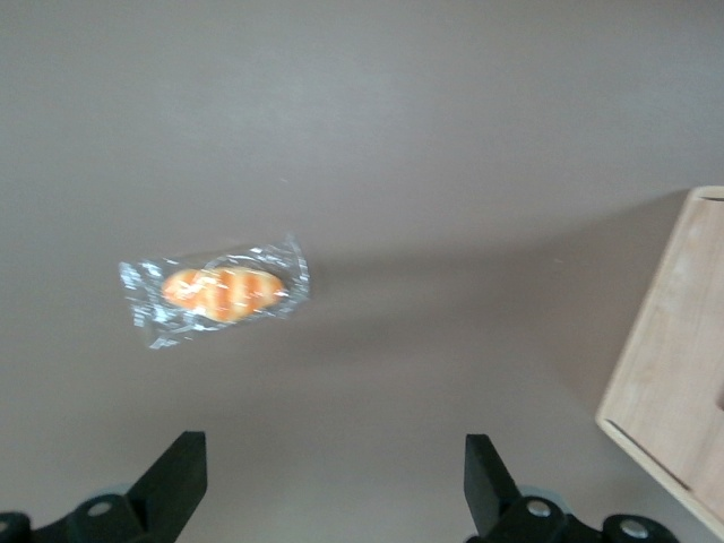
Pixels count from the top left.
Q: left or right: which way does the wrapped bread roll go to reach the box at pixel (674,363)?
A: right
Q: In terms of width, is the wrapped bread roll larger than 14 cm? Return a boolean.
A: false
